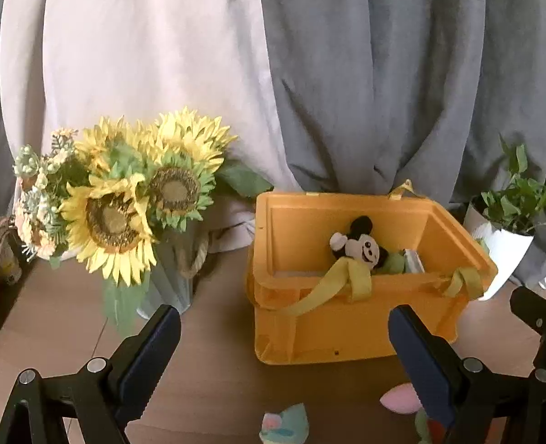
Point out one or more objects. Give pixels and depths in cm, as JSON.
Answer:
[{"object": "small pastel ice-cream plush", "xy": [283, 431], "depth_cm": 20.6}, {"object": "Mickey Mouse plush", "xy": [356, 247], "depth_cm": 36.8}, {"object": "green plant", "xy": [507, 231], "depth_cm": 31.0}, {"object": "orange crate", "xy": [333, 331], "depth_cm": 28.9}]

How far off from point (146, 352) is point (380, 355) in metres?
0.31

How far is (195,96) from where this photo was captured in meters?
0.36

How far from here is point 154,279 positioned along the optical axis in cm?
30.3

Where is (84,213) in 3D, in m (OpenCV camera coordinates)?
(-0.158, -0.008, 0.196)

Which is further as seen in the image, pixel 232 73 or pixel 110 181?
pixel 232 73

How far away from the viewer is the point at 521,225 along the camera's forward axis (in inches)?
13.38

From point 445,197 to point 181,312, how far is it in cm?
48.0

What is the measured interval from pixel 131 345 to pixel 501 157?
23.67 inches

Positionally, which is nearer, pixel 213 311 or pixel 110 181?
pixel 110 181

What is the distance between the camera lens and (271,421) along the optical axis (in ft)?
0.71

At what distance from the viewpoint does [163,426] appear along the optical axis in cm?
22.8

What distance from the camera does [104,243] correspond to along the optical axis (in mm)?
213

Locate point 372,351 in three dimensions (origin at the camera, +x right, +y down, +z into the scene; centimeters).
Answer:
(12.3, 16.1, 30.9)

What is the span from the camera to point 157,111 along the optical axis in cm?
36.1

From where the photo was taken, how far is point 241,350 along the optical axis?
328mm

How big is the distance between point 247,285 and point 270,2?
40.5 cm

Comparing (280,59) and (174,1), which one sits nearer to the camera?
(174,1)
